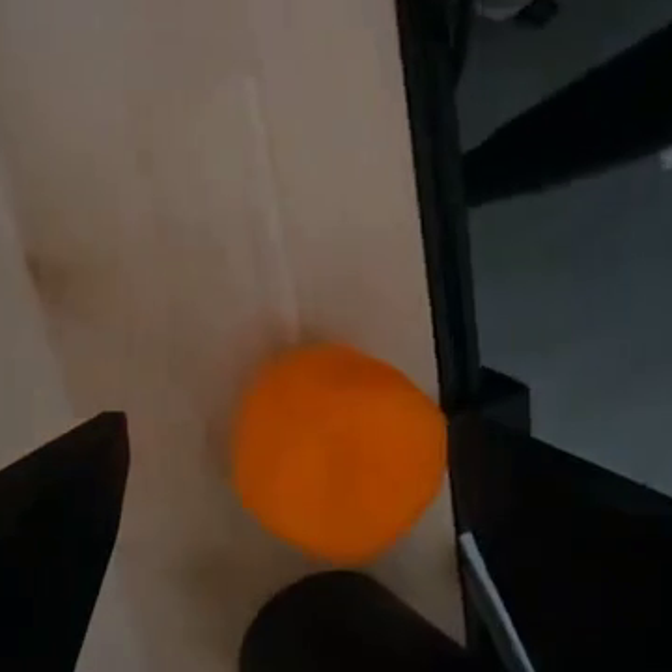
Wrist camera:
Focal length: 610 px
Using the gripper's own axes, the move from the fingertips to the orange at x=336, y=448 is 0.9 in to the right, 2.3 in down and 3.9 in forward.
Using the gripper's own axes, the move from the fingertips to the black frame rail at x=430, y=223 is 2.9 in to the right, 0.5 in up and 7.2 in forward.
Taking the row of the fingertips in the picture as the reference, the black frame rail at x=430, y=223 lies above it.
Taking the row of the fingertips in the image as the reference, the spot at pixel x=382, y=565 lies below it.
